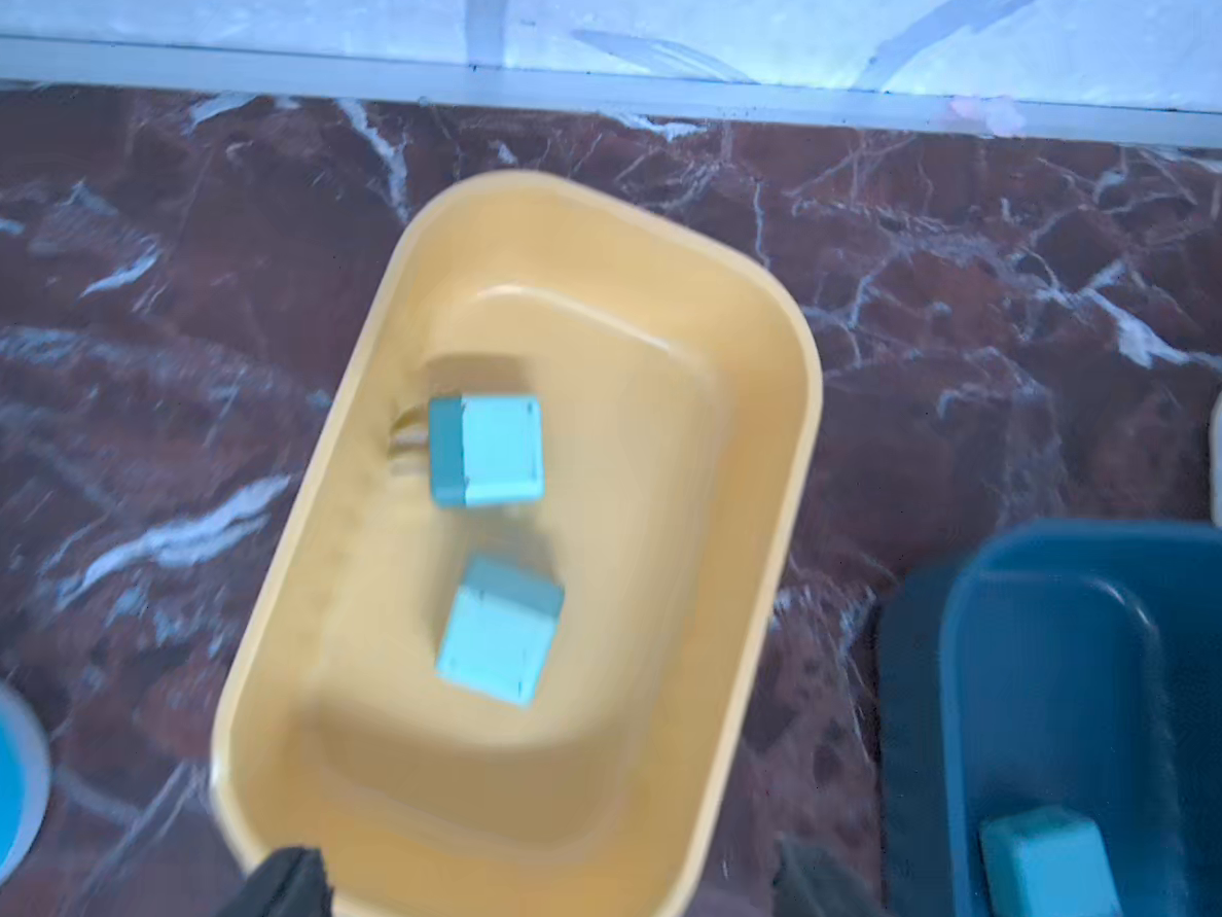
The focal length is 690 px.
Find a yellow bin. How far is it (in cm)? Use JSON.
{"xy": [773, 429], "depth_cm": 27.4}
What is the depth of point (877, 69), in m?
0.363
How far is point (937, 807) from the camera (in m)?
0.249
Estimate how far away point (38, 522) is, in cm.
28.1
